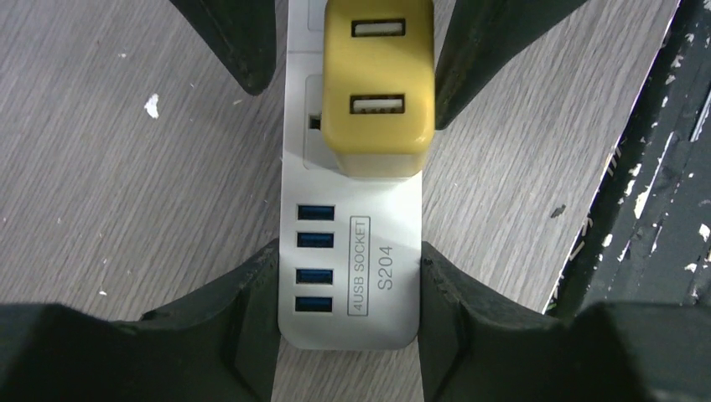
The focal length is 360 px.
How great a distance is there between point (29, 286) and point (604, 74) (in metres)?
0.266

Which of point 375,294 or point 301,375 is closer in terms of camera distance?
point 375,294

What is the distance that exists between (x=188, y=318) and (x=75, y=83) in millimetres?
150

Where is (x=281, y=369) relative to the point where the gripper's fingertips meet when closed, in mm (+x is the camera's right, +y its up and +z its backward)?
(-28, -52, -1)

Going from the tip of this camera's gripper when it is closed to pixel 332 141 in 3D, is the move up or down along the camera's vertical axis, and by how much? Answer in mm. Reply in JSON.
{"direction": "up", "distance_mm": 32}

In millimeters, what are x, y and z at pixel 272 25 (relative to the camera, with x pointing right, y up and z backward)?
(-24, 52, -105)

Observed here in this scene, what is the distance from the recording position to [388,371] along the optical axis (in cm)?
15.0

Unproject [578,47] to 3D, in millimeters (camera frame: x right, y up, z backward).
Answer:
(100, 70, -159)

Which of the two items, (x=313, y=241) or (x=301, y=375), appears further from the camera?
(x=301, y=375)

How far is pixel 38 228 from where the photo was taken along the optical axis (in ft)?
0.506

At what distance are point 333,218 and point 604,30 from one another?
0.150 metres

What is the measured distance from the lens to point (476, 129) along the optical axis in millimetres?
157

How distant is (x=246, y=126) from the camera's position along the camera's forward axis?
0.157m

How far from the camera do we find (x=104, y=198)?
15.5 centimetres

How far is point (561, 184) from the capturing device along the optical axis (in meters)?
0.155

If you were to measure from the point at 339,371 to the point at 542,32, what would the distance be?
138 mm

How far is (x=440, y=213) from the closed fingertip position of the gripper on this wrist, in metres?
0.041

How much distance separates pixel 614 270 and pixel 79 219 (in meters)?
0.230

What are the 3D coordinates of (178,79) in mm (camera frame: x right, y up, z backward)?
(-78, 55, -159)

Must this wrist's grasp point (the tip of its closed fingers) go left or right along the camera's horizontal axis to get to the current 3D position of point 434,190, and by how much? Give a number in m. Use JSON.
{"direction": "right", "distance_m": 0.036}

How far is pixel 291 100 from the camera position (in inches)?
4.91

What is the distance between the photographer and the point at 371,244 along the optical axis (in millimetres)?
121

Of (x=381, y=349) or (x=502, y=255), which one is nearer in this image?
(x=381, y=349)

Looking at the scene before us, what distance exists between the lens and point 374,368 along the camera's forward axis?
150mm

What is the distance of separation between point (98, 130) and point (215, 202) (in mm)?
61
